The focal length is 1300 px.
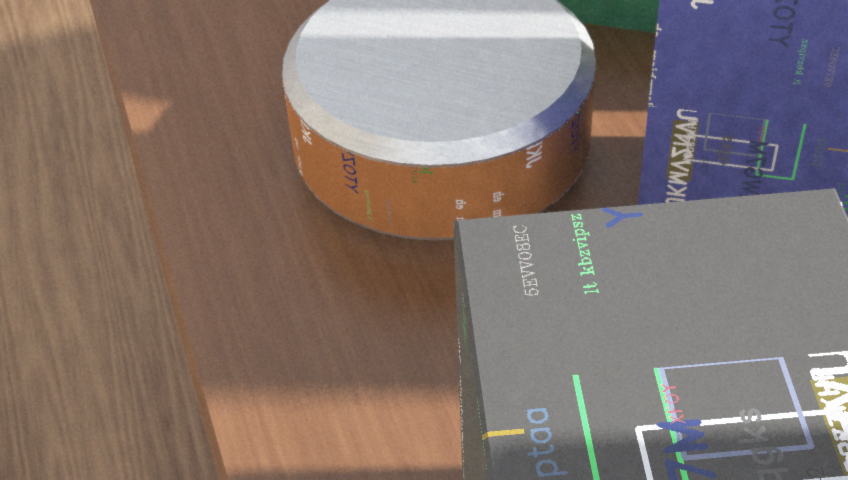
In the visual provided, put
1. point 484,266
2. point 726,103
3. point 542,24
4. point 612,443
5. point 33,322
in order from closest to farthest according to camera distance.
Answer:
1. point 612,443
2. point 484,266
3. point 726,103
4. point 542,24
5. point 33,322

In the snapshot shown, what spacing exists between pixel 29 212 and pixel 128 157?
118 mm

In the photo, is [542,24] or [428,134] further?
[542,24]

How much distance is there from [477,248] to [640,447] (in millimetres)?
48

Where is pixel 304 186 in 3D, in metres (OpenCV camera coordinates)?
(-0.034, -0.015, 0.364)

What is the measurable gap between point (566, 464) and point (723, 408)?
0.027 metres

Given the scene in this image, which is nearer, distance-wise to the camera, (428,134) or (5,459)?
(428,134)

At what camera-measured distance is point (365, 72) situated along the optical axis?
0.343m

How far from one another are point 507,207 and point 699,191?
2.04 inches

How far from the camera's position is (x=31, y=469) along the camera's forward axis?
1.089 metres

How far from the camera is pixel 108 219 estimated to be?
4.255ft

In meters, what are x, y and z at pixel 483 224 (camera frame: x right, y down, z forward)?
(0.011, -0.003, 0.229)

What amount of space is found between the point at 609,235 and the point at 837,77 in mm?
85

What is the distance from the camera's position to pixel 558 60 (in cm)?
34.3

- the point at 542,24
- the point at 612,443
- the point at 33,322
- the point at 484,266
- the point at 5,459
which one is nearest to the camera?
the point at 612,443

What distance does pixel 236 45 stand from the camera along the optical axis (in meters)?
0.412

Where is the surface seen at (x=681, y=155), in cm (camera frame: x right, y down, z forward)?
(6.1, -2.0, 30.5)

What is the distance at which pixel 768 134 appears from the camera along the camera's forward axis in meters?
0.295

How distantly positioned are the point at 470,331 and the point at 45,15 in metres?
1.439

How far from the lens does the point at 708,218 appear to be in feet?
0.748

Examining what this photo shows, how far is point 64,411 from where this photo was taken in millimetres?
1130

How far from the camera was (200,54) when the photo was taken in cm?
40.9

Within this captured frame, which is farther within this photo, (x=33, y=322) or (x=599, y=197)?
(x=33, y=322)
